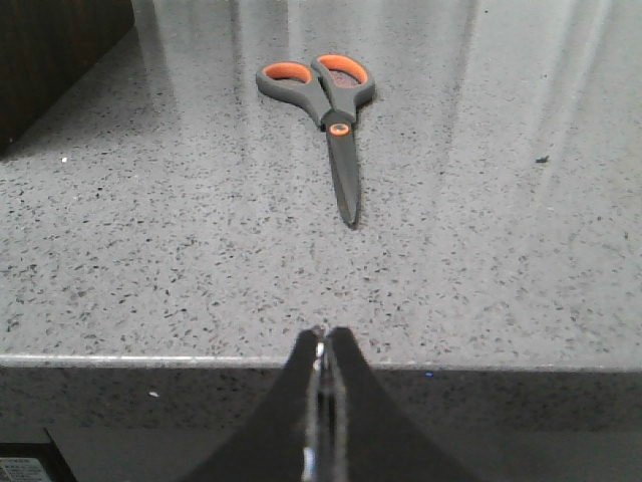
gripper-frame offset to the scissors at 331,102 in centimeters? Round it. right 1 centimeter; up 4 centimeters; forward 22 centimeters
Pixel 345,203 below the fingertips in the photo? no
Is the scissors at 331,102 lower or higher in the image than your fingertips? higher
